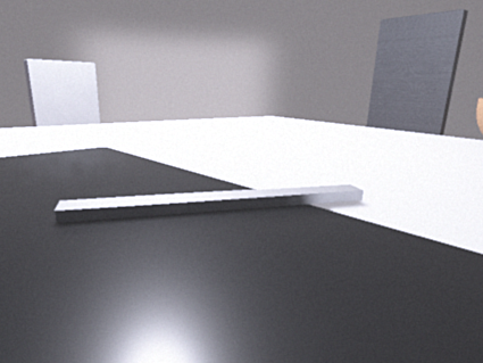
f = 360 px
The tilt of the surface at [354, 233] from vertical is 90 degrees.
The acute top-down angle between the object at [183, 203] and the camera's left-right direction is 17 degrees.
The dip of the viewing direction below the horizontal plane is 15 degrees.
